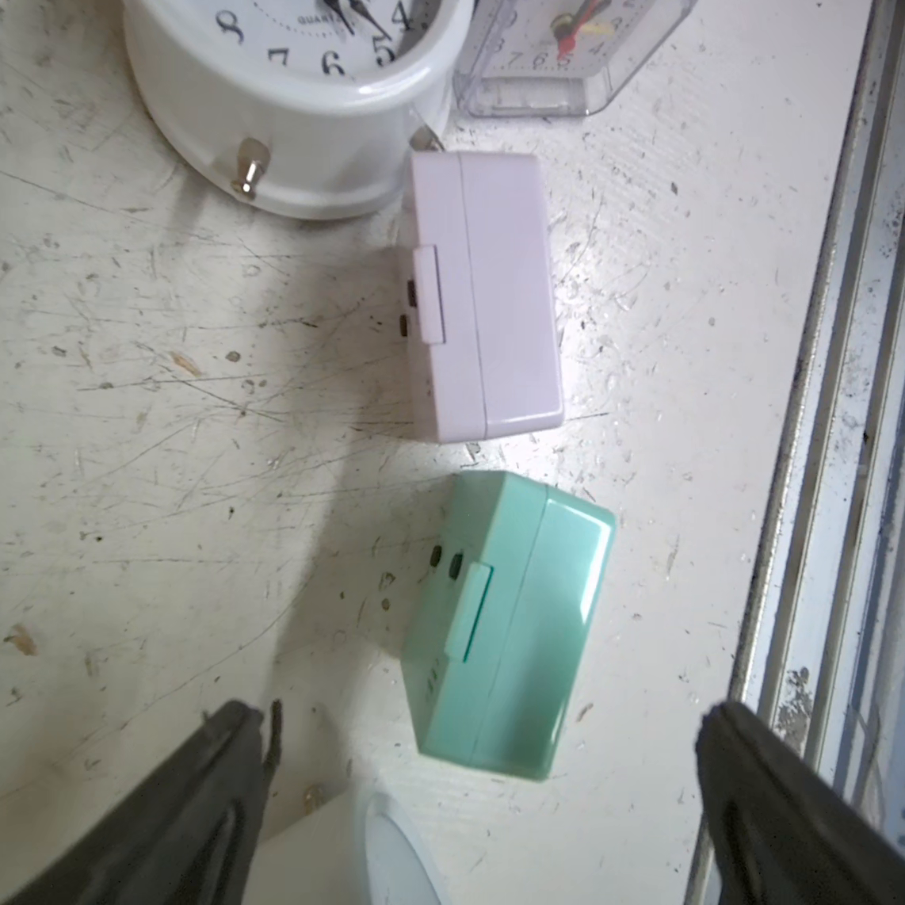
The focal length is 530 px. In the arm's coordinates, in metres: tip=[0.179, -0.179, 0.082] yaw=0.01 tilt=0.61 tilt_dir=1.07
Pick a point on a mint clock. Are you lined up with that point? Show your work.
Mint clock: at (509, 613)
Where the gripper would land if lowered vertically: (455, 685)
Offset right in the picture ≈ 0.012 m
Offset up in the picture ≈ 0.014 m
Picture right, in the arm's axes = (cos(yaw), sin(yaw)) = (cos(0.01), sin(0.01)) = (1.000, 0.010)
Picture up, in the arm's axes = (-sin(yaw), cos(yaw)) = (-0.010, 1.000)
Move = offset right * picture right + offset up * picture up = 0.012 * (1.000, 0.010) + 0.014 * (-0.010, 1.000) = (0.012, 0.014) m
Goal = tip + move = (0.179, -0.179) + (0.012, 0.014) = (0.191, -0.165) m
Distance to move = sqrt(0.012^2 + 0.014^2) = 0.018 m
Lined up (within 0.02 m)? 0.018 < 0.02, so yes
